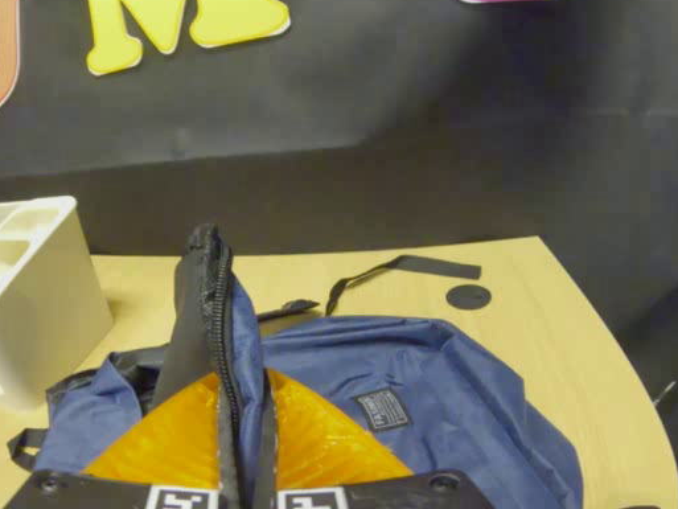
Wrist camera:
**Question:** How far does the navy fabric schoolbag at <447, 406> lie from the point of view of this shot (cm)? Digits only.
**Answer:** 29.4

**Question:** distance camera the spot at <426, 340>
Answer in cm. Digits only.
**Answer:** 37.1

**Question:** Which object, the spot at <283, 148> or the spot at <7, 425>, has more distance to the camera?
**Answer:** spot at <283, 148>

**Question:** Find out if the spot at <526, 251> is farther than 100 centimeters from the camera
Yes or no?
**Answer:** No.

**Question:** What distance separates the spot at <255, 374> from the camera (cm)? Digits only.
**Answer:** 13.7

**Question:** Find which of the spot at <247, 167> and the spot at <542, 45> lies farther from the camera.
**Answer:** spot at <247, 167>

